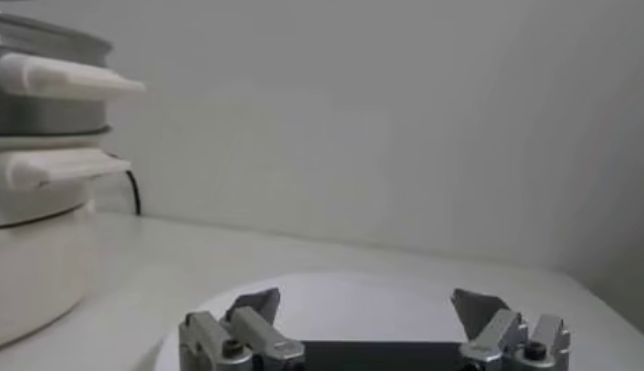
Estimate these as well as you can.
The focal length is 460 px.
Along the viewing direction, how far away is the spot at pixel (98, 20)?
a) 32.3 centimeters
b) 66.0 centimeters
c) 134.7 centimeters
b

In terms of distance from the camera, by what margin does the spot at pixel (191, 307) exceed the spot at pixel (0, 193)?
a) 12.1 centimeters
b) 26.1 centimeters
a

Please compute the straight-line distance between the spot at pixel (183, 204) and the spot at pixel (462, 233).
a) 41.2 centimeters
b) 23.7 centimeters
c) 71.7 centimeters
a

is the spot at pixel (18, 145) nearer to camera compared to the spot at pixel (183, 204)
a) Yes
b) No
a

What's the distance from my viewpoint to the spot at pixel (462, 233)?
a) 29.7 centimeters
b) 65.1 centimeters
b

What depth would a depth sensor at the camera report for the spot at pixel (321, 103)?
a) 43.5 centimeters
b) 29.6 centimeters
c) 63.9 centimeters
c

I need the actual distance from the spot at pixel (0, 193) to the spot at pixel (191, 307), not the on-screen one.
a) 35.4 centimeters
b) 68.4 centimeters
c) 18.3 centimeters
c

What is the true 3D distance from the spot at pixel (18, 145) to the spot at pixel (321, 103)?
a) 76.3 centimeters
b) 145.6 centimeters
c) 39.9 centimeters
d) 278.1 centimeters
c

